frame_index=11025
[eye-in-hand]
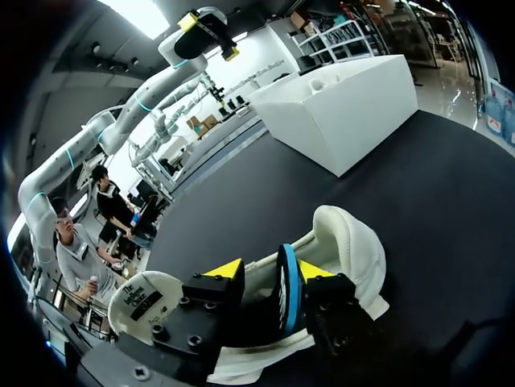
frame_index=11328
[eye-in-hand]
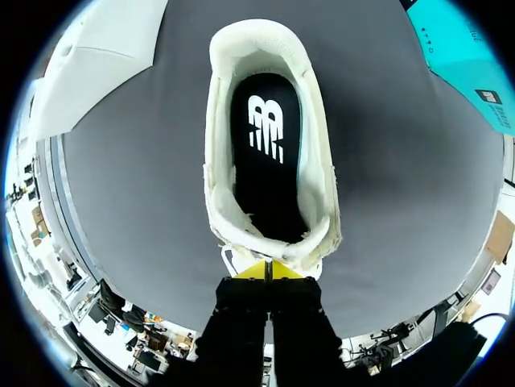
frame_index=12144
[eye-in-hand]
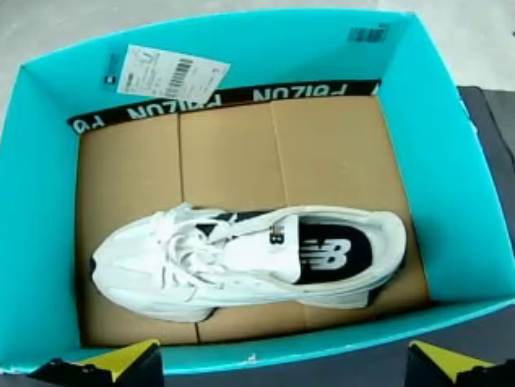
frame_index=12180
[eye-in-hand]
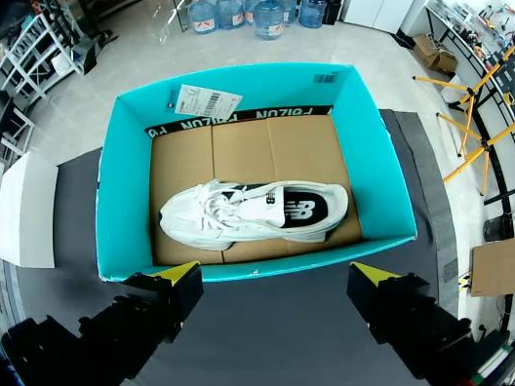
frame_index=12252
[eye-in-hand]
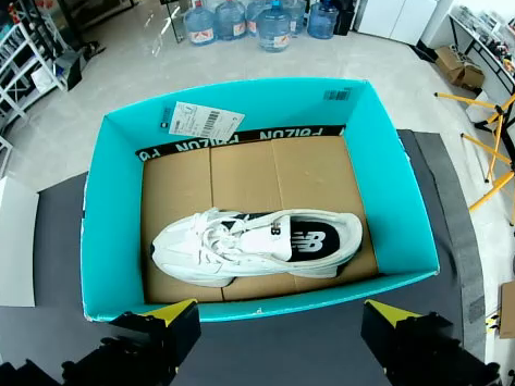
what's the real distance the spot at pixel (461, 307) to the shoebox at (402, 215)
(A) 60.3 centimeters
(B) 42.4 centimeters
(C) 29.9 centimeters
C
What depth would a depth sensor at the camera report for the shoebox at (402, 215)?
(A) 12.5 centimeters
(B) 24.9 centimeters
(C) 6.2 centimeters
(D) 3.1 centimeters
B
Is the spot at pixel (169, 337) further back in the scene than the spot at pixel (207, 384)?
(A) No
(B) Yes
A
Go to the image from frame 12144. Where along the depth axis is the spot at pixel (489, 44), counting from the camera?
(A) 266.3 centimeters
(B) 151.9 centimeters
B
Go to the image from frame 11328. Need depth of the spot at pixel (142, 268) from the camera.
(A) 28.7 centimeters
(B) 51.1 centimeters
A
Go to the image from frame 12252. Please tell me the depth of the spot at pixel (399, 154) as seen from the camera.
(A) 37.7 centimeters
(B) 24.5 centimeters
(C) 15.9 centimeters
B
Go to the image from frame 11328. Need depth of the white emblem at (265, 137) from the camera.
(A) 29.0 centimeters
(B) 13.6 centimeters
B
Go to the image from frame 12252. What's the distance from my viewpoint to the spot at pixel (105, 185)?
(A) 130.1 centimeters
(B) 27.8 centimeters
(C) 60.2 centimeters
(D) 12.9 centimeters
B
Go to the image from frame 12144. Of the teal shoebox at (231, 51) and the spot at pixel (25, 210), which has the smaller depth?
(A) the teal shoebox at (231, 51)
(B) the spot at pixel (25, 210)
B
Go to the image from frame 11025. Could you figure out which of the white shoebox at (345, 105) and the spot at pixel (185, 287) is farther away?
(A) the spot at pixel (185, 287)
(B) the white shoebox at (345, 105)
B
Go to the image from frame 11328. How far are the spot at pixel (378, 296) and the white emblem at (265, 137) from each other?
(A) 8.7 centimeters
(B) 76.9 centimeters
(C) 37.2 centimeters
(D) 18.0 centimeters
C
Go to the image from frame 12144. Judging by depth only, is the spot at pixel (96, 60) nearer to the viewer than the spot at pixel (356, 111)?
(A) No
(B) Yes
B
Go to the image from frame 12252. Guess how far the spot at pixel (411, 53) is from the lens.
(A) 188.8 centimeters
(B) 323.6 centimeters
A
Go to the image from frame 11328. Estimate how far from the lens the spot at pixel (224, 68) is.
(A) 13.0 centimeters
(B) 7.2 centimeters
B
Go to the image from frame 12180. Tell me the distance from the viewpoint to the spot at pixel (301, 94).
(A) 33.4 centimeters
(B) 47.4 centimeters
A
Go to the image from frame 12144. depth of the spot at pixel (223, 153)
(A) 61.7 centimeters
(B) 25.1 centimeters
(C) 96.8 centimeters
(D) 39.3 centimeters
D
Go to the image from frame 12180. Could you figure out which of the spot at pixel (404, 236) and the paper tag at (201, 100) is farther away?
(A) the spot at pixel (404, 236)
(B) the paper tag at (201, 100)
B
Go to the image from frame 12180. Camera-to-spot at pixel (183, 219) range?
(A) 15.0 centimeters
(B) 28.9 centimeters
B
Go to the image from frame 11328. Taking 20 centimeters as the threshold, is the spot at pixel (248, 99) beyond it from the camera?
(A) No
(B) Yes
A
